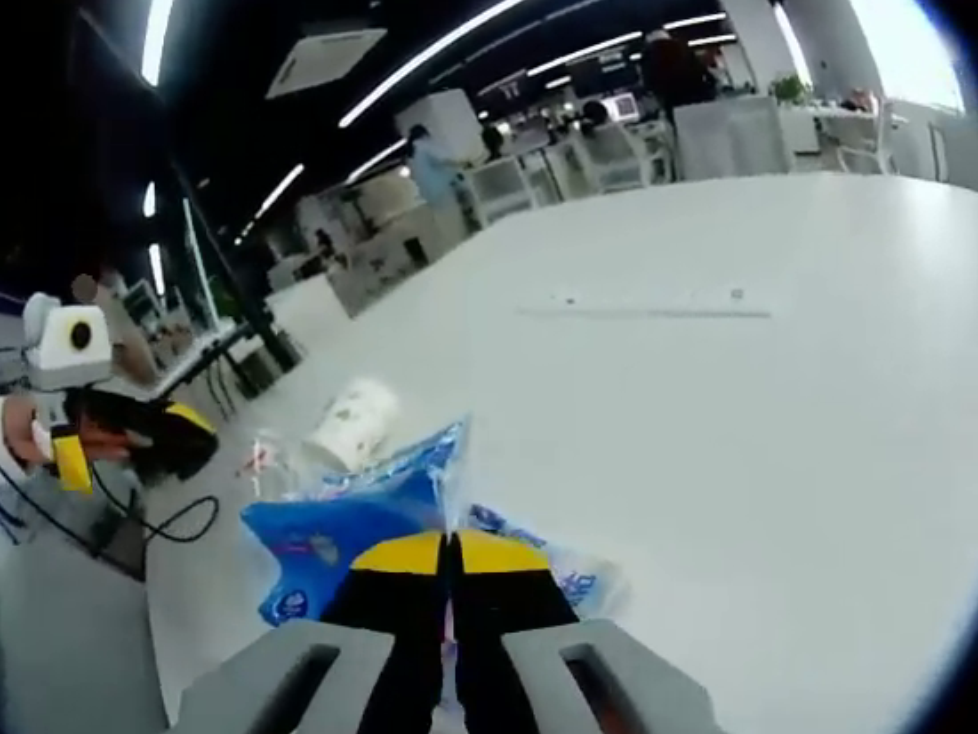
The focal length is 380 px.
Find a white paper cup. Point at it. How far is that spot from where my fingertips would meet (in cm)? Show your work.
Where the fingertips would meet: pixel (471, 514), depth ≈ 12.8 cm
White paper cup: pixel (358, 418), depth ≈ 32.2 cm
Ahead = object depth - fingertip depth = 32.2 - 12.8 = 19.4 cm
Right of the fingertips ≈ -8.3 cm
Down from the fingertips ≈ -0.4 cm
Distance = sqrt(ahead^2 + right^2 + down^2) = sqrt(19.4^2 + (-8.3)^2 + (-0.4)^2) = 21.1 cm
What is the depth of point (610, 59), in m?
2.134
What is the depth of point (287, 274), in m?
4.981
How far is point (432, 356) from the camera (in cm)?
47.9
